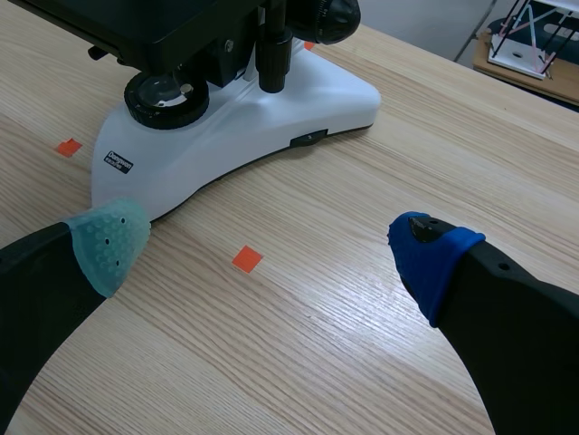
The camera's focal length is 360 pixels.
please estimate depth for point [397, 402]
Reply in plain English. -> The camera is separated from point [397, 402] by 25.6 centimetres.
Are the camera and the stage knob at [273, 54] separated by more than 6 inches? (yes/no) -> Yes.
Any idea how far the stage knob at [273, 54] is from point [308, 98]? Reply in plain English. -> The actual distance between the stage knob at [273, 54] and point [308, 98] is close to 8.7 centimetres.
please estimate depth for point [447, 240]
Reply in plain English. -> In this image, the depth of point [447, 240] is roughly 9.4 centimetres.
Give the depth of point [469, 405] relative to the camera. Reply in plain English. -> Point [469, 405] appears at a camera distance of 25.9 centimetres.
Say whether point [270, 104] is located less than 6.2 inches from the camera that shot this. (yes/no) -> No.
